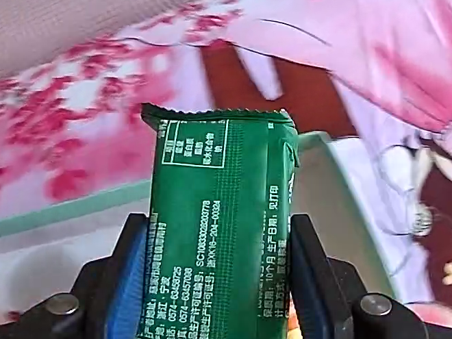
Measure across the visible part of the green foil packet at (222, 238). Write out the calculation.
True span ≈ 3.6 cm
Opposite edges: (147, 235), (287, 242)
Apparent span = √((287 − 147)² + (242 − 235)²) = 140 px
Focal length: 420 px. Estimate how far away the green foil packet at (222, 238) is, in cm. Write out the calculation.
Distance = focal length × true span / apparent span = 420 × 3.6 / 140 = 10.8 cm
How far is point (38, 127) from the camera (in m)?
0.283
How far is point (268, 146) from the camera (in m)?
0.113
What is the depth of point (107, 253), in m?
0.219
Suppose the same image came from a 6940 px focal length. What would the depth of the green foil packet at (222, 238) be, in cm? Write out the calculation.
Distance = focal length × true span / apparent span = 6940 × 3.6 / 140 = 178.5 cm
